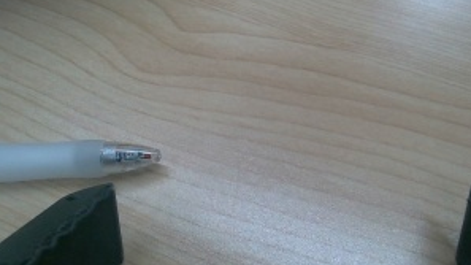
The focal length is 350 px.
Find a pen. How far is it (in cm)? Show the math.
Location: (10, 162)
Edge pixels: (40, 143), (41, 178)
Span in pixels = √((41 - 40)² + (178 - 143)²) = 35 px
Real span ≈ 1.0 cm
Depth = focal length × real span / span in pixels = 350 × 1.0 / 35 = 10.0 cm
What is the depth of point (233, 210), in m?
0.103
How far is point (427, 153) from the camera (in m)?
0.111
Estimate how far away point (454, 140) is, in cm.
11.3
